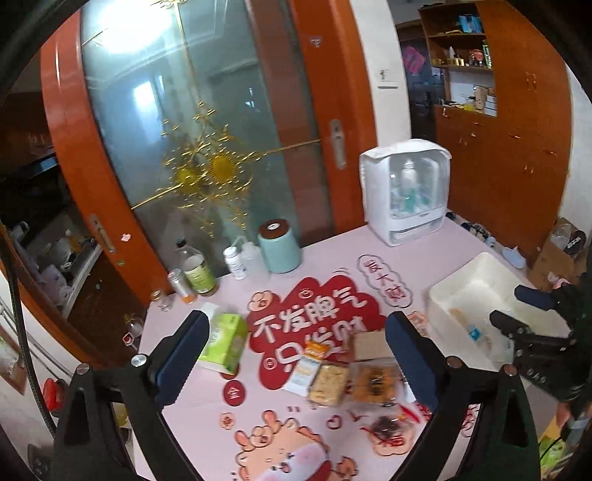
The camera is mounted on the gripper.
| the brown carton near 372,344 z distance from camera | 40.8cm |
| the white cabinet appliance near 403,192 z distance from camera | 59.8cm |
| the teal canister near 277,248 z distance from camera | 63.2cm |
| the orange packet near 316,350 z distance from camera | 44.8cm |
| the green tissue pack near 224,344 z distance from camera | 44.4cm |
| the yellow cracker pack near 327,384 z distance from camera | 37.2cm |
